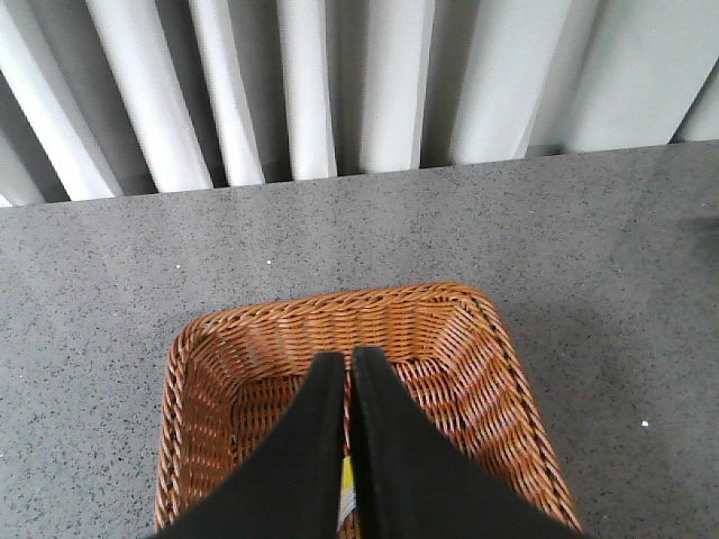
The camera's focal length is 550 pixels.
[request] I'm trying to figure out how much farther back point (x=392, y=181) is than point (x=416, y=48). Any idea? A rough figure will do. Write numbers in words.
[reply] Eleven centimetres.
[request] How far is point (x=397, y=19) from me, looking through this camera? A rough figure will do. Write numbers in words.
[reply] Forty-nine centimetres.
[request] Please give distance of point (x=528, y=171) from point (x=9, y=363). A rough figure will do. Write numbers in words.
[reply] Fifty-four centimetres.
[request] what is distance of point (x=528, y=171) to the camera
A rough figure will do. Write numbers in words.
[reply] Sixty-three centimetres.
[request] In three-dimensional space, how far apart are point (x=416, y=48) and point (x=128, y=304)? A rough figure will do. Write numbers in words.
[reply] Thirty-five centimetres.
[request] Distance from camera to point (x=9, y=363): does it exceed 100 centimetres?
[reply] Nope.
